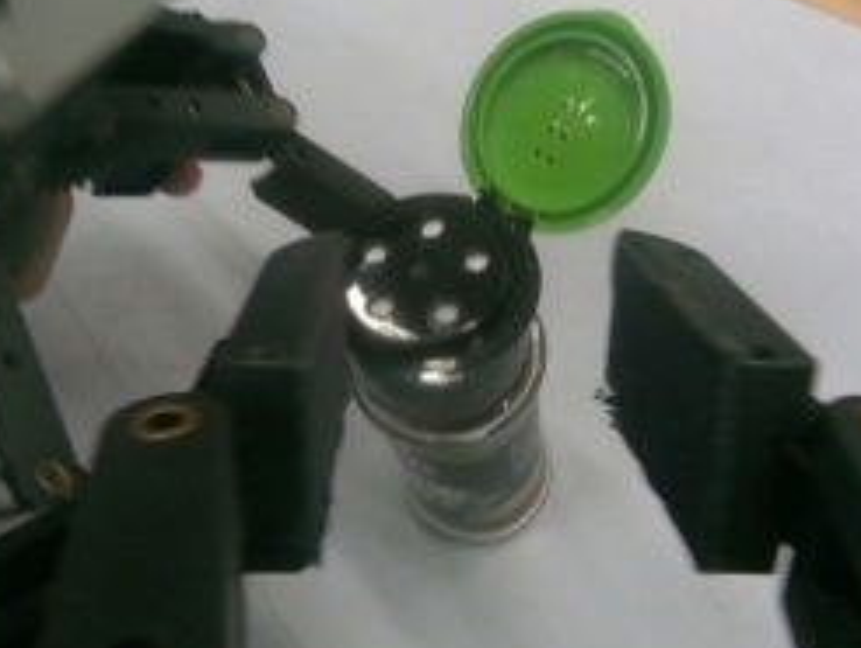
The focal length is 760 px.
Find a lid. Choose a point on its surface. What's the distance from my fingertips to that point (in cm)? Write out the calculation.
Where the fingertips would meet: pixel (471, 295), depth ≈ 11.2 cm
Lid: pixel (565, 127), depth ≈ 14.0 cm
Forward = object depth − fingertip depth = 14.0 − 11.2 = 2.8 cm
Right of the fingertips ≈ 1.9 cm
Down from the fingertips ≈ -2.9 cm
Total distance = √(forward² + right² + down²) = √(2.8² + 1.9² + (-2.9)²) = 4.5 cm
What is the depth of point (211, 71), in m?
0.194
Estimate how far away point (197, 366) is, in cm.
25.6
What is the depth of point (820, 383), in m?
0.218
